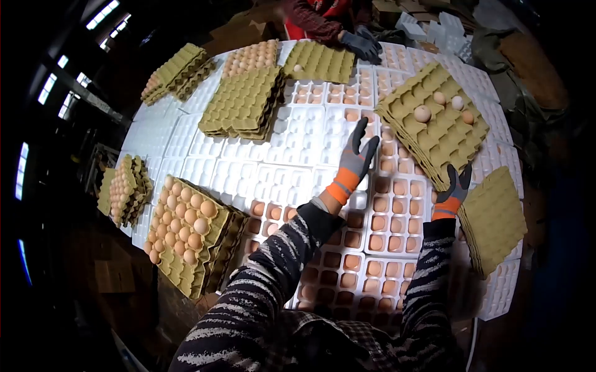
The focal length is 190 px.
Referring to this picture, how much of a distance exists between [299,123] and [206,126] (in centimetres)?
36.1

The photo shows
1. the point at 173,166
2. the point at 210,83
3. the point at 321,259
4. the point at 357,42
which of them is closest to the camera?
the point at 321,259

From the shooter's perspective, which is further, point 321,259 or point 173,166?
point 173,166

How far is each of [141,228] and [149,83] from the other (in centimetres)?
98.2

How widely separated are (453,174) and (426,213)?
173 millimetres

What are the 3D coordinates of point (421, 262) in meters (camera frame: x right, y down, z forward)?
(0.276, 0.188, 0.366)

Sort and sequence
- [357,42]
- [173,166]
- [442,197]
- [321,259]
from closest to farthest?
[442,197], [321,259], [357,42], [173,166]

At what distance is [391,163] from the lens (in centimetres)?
57.6

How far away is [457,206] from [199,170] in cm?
86.9

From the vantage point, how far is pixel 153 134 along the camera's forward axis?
0.824m

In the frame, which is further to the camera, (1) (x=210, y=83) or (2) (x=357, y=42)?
(1) (x=210, y=83)

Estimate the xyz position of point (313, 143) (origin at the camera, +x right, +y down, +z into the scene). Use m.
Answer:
(0.027, -0.146, 0.684)

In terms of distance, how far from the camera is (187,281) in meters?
0.404

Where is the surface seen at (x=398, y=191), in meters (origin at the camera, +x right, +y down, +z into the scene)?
(0.293, 0.024, 0.557)

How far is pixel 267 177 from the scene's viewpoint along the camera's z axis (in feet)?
2.240

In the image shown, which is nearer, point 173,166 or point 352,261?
point 352,261

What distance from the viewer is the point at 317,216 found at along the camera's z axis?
0.352 m

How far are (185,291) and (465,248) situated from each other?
87.0 cm

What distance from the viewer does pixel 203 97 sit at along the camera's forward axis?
31.90 inches

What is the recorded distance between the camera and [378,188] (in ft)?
1.822

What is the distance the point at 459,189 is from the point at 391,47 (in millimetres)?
774

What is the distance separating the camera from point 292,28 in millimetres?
760

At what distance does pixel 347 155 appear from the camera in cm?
38.1
